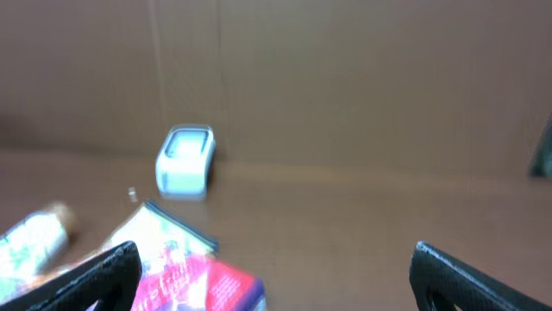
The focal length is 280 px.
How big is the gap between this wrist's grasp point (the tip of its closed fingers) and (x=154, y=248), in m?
0.26

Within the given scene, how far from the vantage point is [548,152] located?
59.3 centimetres

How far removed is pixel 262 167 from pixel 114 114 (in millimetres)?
373

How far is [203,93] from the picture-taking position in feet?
2.02

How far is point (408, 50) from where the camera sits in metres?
0.54

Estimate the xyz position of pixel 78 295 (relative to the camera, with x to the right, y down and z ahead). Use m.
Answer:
(-0.046, 0.034, 0.066)

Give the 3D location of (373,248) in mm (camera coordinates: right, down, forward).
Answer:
(138, 130, 387)

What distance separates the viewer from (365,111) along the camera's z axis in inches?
23.53

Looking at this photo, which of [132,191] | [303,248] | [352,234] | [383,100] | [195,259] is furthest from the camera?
[383,100]

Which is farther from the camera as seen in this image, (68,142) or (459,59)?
(68,142)

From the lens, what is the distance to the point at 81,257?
36.1 centimetres

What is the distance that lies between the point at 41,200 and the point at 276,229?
41.8 cm

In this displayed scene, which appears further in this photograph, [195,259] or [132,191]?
[132,191]

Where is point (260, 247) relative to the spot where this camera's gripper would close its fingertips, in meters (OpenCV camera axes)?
(-0.017, 0.094, 0.292)

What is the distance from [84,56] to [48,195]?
31.0 centimetres

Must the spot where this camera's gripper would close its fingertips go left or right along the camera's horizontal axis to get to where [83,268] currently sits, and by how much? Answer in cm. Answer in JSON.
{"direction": "left", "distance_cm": 4.9}

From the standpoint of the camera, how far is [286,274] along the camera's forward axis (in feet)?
1.12

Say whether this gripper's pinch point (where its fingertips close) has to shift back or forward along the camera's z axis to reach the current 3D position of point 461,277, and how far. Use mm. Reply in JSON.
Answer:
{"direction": "back", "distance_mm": 25}

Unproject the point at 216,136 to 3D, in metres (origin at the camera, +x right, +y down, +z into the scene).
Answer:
(-0.134, -0.043, 0.652)

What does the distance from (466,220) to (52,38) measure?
88.7 centimetres

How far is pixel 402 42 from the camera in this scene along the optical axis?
0.54 meters

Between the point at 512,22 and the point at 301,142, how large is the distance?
0.45m

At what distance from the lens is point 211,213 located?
459 millimetres

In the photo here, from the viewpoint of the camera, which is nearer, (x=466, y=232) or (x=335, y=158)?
(x=466, y=232)

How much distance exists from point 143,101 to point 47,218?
345mm

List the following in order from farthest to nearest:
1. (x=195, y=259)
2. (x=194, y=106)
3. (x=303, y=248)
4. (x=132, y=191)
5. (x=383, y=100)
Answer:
(x=194, y=106)
(x=383, y=100)
(x=132, y=191)
(x=303, y=248)
(x=195, y=259)

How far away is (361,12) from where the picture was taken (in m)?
0.53
